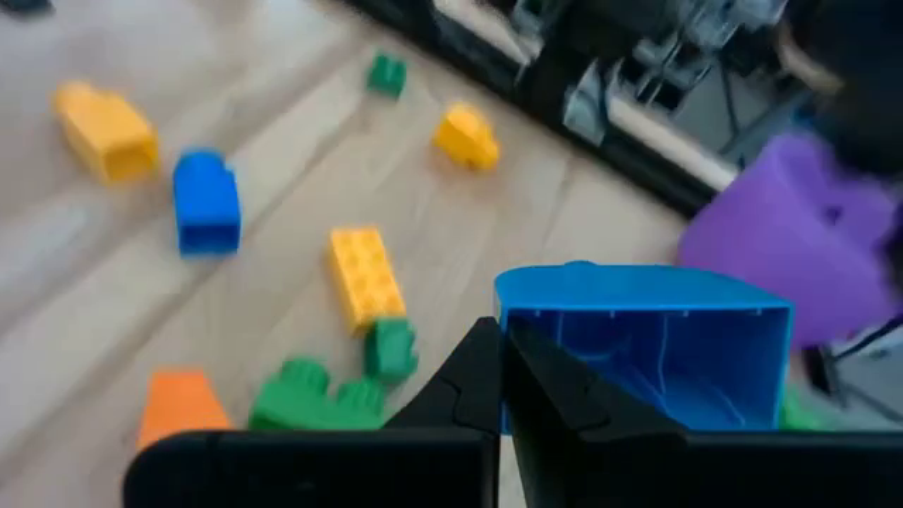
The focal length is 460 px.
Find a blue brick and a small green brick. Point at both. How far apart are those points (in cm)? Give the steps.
Blue brick: pixel (205, 189), depth ≈ 25.4 cm
Small green brick: pixel (387, 78), depth ≈ 40.4 cm
Difference in the image plane ≈ 14.5 cm
Depth difference = 40.4 - 25.4 = 15.0 cm
Total distance = sqrt(difference in the image plane^2 + depth difference^2) = sqrt(14.5^2 + 15.0^2) = 20.9 cm
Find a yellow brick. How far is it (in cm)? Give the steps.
Position in the image: (359, 260)
Opposite edges: (338, 285), (390, 267)
Size in pixels = sqrt((390 - 338)^2 + (285 - 267)^2) = 55 px
True size ≈ 3.3 cm
Distance from the camera = focal length * true size / size in pixels = 460 * 3.3 / 55 = 27.6 cm
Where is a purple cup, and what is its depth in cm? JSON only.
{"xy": [792, 232], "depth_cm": 33.7}
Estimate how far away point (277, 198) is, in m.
0.309
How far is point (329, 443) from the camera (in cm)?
3.4
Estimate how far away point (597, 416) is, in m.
0.060
